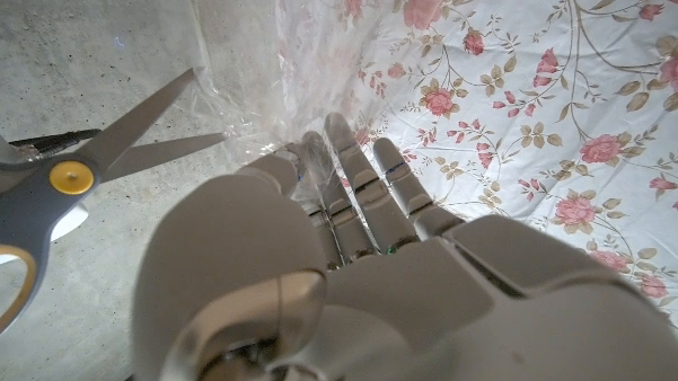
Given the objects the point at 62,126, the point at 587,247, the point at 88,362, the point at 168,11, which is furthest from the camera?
the point at 88,362

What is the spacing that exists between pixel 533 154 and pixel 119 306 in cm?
140.7

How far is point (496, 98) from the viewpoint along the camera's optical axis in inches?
20.72

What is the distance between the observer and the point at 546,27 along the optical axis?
1.427 feet

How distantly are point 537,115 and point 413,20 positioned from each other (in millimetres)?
302

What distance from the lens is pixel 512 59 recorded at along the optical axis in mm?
484

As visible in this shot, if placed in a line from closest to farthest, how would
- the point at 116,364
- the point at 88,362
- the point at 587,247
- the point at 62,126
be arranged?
the point at 587,247 < the point at 62,126 < the point at 88,362 < the point at 116,364

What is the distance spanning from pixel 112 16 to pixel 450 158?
89.2 centimetres

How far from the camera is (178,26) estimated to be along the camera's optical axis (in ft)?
2.325

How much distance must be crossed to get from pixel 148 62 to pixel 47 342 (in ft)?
3.020

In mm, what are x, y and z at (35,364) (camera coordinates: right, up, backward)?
(-1024, -541, -783)

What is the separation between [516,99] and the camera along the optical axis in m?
0.507

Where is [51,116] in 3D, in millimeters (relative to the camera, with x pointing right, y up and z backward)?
(-702, 165, -574)

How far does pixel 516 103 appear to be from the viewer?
0.510 metres

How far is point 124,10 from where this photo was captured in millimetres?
604

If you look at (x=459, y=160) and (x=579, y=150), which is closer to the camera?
(x=579, y=150)

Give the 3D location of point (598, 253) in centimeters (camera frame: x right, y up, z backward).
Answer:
(50.3, -11.3, -51.6)

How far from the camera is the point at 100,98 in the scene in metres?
0.637

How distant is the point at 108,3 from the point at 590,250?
1.172 meters

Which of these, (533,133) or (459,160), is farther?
(459,160)

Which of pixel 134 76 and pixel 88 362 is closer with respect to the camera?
pixel 134 76

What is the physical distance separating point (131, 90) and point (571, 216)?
110.4 centimetres

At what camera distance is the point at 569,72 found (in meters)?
0.440
